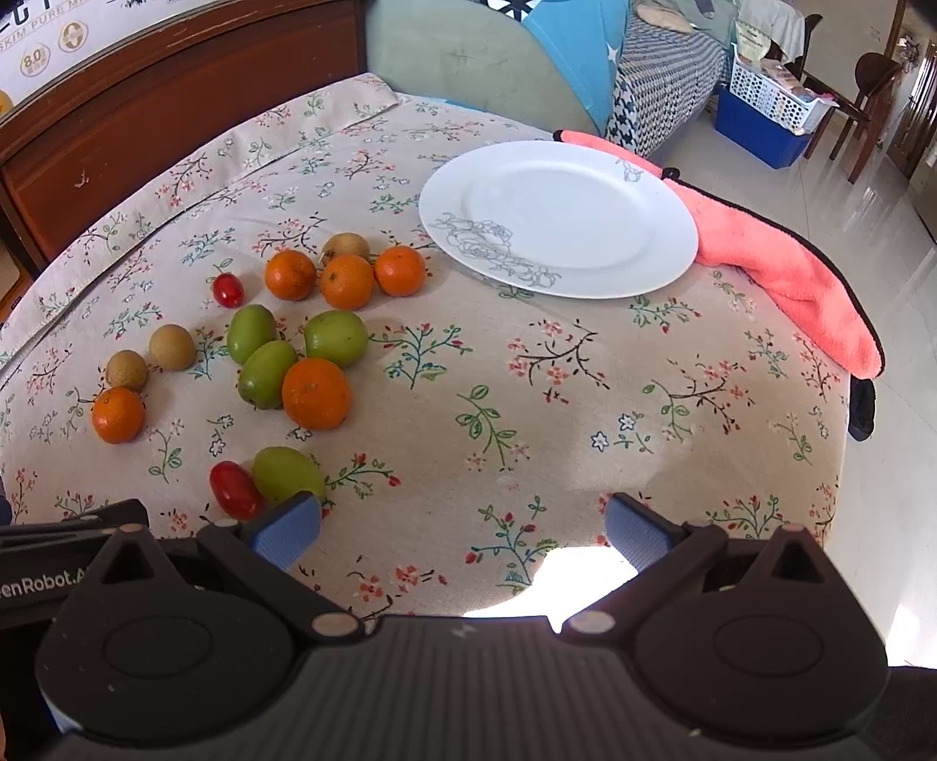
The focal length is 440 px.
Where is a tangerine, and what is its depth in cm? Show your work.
Location: (317, 394)
Edge pixels: (317, 358), (317, 430)
Size in pixels = 430 − 358 = 72 px
Real size ≈ 3.4 cm
Depth = focal length × real size / size in pixels = 440 × 3.4 / 72 = 20.8 cm
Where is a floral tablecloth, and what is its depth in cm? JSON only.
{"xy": [586, 398], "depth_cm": 22.4}
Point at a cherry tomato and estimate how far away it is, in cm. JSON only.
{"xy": [236, 489], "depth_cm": 17.3}
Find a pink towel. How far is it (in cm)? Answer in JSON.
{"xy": [791, 276], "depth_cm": 26.2}
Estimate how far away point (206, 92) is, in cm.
29.8
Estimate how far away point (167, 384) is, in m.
0.220
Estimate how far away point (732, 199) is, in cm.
101.1
